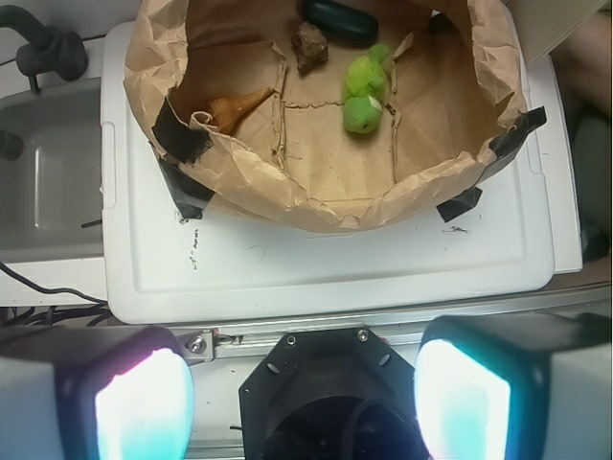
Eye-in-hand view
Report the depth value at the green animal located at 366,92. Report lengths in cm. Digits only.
25.8
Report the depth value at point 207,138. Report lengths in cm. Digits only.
16.7
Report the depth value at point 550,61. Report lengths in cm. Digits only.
28.8
